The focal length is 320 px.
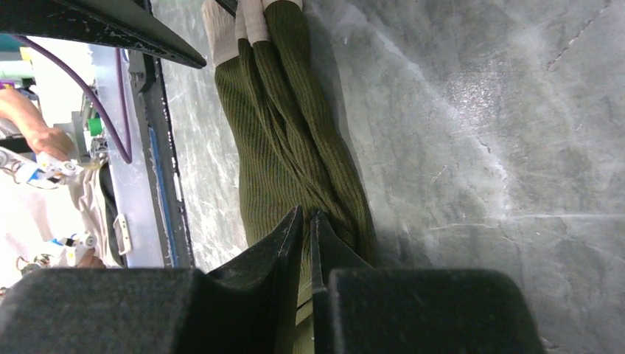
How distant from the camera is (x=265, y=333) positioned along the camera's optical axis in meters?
0.062

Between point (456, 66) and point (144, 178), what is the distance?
0.457 m

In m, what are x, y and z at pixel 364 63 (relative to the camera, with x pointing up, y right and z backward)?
(0.043, 0.018, -0.123)

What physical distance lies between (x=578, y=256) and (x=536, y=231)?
0.034ft

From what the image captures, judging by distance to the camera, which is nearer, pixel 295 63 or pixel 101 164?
pixel 295 63

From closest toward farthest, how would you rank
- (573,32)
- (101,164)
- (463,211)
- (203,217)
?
(573,32) → (463,211) → (203,217) → (101,164)

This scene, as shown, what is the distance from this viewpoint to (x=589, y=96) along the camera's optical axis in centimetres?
7.4

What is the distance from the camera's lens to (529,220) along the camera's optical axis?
87mm

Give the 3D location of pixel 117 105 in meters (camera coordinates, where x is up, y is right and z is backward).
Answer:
(0.120, -0.346, -0.547)

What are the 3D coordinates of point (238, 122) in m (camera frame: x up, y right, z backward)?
(0.028, -0.042, -0.169)

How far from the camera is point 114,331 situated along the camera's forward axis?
0.098ft

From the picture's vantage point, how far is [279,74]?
13.9 centimetres

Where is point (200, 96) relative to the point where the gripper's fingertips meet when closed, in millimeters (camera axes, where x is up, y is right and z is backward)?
(82, -89, -107)

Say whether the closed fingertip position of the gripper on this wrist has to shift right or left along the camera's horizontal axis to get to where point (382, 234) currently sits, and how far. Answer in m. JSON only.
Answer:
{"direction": "right", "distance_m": 0.032}

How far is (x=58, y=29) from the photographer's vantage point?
0.351 ft

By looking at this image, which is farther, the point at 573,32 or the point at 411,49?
the point at 411,49

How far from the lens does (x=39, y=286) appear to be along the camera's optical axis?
0.107ft

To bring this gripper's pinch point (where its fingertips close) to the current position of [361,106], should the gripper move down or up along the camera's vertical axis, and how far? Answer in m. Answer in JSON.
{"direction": "up", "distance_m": 0.046}

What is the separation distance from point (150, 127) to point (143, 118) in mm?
27

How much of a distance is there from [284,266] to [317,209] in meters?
0.057

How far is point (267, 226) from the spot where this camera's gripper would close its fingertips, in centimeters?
3.0

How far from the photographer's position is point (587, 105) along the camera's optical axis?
7.4 cm

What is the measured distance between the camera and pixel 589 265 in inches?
3.08

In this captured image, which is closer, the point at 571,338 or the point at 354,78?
the point at 571,338

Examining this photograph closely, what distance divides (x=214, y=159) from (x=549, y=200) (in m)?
0.223

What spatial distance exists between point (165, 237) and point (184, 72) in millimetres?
216

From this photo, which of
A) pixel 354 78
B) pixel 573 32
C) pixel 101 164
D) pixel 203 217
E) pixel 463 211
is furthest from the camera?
pixel 101 164
